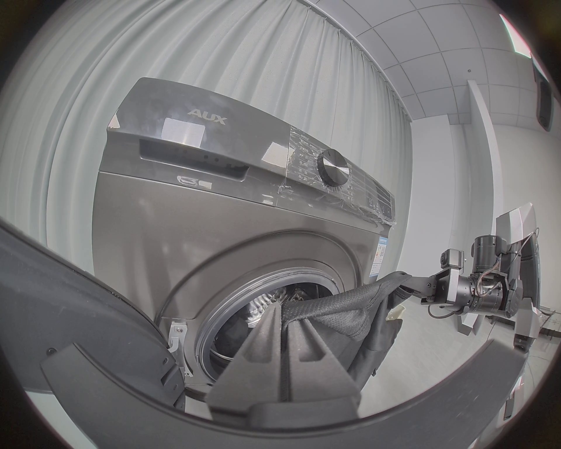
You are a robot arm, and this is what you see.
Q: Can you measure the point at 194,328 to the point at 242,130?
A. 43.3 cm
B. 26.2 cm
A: B
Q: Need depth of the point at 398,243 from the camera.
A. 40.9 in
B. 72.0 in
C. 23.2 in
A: B
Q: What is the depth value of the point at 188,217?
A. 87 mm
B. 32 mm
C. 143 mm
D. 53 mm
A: C
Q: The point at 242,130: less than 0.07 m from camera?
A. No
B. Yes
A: A
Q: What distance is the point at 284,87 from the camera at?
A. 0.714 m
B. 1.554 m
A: A
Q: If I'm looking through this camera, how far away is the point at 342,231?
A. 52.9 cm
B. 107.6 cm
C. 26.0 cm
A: C
